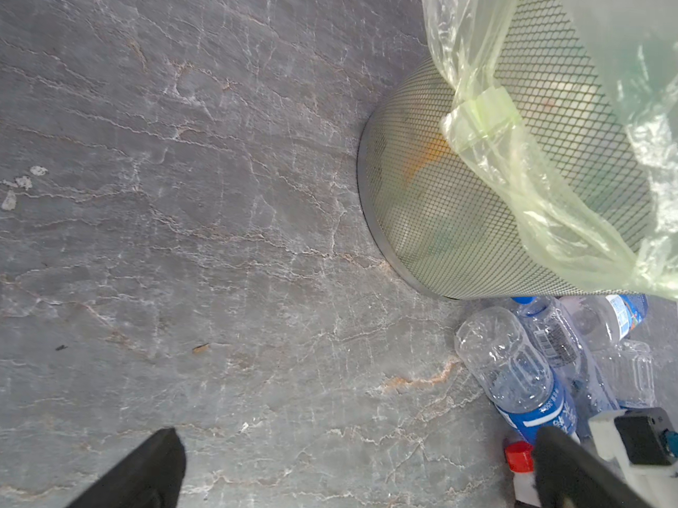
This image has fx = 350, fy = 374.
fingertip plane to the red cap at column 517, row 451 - 167 mm
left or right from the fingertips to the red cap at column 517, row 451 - right
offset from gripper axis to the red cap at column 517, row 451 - 168 mm to the right, 238 mm down
